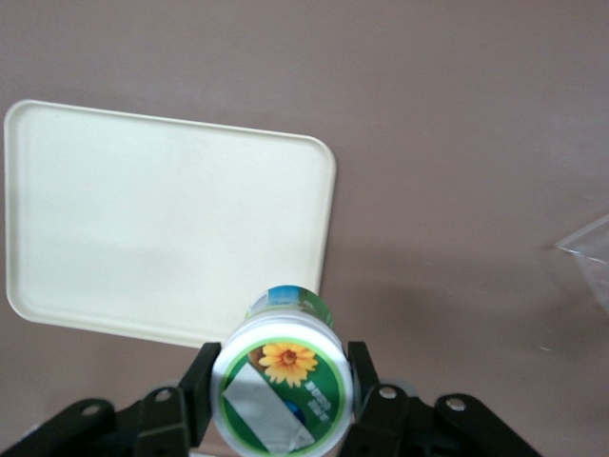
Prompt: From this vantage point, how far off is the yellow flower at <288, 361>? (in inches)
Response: 5.2 in

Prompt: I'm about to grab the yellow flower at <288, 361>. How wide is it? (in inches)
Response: 0.7 in

